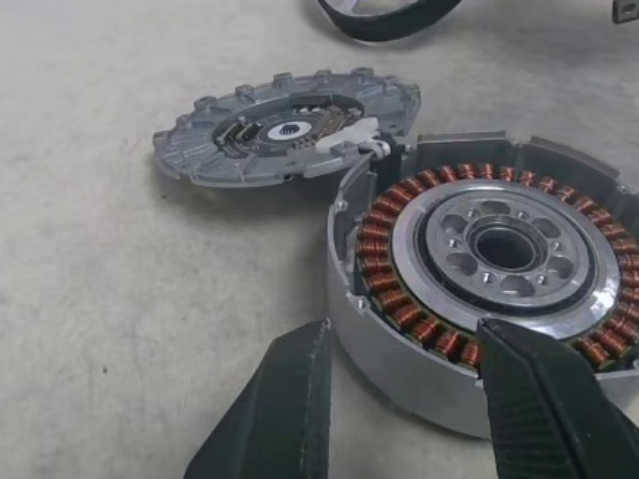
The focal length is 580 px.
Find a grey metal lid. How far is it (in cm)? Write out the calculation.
Location: (254, 137)
Opposite edges: (154, 152), (420, 101)
Size in the image = √((420 − 154)² + (152 − 101)²) = 271 px
Actual size ≈ 7.3 cm
Depth = focal length × actual size ÷ size in the image = 580 × 7.3 ÷ 271 = 15.6 cm
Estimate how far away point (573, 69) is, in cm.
21.2
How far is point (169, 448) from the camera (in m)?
0.109
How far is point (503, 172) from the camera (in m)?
0.145
